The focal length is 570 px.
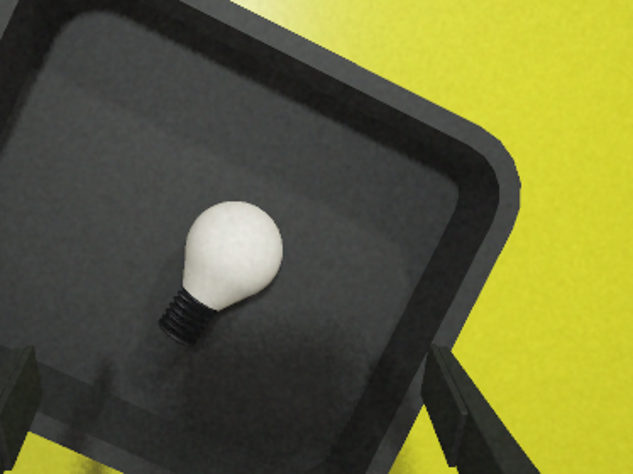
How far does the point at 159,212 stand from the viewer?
0.728 ft

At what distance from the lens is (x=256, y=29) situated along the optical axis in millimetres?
185

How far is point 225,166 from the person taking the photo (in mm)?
223

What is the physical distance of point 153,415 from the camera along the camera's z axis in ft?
0.76

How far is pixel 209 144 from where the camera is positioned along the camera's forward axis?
8.71 inches

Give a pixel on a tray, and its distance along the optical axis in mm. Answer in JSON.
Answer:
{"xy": [107, 203], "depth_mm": 218}

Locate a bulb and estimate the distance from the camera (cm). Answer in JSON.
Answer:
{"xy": [222, 266], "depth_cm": 19.4}

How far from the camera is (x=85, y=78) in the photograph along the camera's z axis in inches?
8.28

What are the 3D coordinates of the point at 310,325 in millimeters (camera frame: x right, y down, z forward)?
(-3, 36, 237)

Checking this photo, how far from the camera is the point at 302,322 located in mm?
237

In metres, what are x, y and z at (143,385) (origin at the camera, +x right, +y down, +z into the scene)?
(-0.071, 0.060, 0.230)

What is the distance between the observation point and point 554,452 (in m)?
0.26
